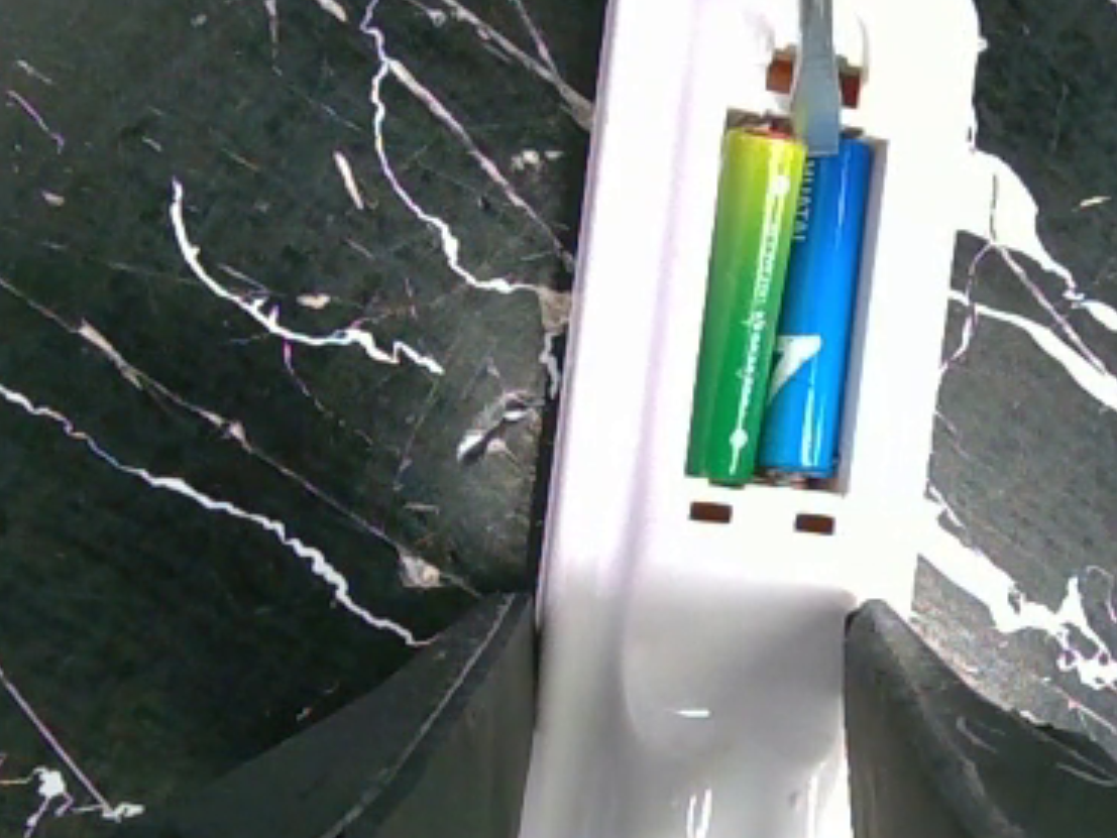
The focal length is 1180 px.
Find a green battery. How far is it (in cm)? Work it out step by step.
Position in the image: (764, 161)
Edges: (724, 483), (767, 128)
Apparent span = √((767 - 724)² + (483 - 128)²) = 358 px
Real span ≈ 4.4 cm
Distance = focal length · real span / apparent span = 1180 · 4.4 / 358 = 14.5 cm
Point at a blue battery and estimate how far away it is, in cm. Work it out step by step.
Position in the image: (824, 267)
Edges: (796, 472), (834, 154)
Apparent span = √((834 - 796)² + (472 - 154)²) = 320 px
Real span ≈ 4.0 cm
Distance = focal length · real span / apparent span = 1180 · 4.0 / 320 = 14.8 cm
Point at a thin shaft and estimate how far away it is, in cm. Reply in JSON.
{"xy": [818, 74], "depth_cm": 14.1}
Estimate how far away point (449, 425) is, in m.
0.157
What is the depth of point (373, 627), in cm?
15.4
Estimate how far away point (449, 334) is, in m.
0.156
